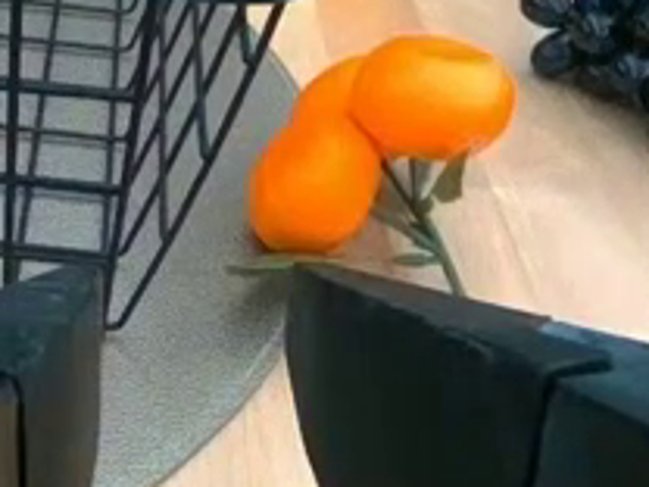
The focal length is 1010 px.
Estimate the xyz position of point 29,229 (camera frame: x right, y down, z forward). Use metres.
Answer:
(-0.094, -0.004, 0.315)

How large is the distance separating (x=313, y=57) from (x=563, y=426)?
38.1 cm

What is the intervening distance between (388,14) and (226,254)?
0.20m

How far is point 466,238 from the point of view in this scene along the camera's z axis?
1.202ft

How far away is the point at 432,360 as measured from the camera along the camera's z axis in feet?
0.26

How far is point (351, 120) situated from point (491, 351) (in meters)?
0.26

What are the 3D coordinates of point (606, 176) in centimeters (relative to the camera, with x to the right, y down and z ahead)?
(10.4, -2.7, 41.7)

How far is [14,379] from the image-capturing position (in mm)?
61

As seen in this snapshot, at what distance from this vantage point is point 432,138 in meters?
0.32

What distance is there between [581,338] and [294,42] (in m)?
0.38

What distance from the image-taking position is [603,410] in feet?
0.20

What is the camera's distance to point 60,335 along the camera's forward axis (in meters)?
0.08

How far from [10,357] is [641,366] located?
0.129ft

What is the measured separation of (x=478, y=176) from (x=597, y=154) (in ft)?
0.19

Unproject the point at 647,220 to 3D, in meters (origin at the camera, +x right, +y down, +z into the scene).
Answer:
(0.113, -0.010, 0.399)

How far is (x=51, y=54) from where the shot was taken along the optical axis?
0.38 metres

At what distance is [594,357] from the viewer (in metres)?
0.07

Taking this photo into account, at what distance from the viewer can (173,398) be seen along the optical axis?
0.28 metres
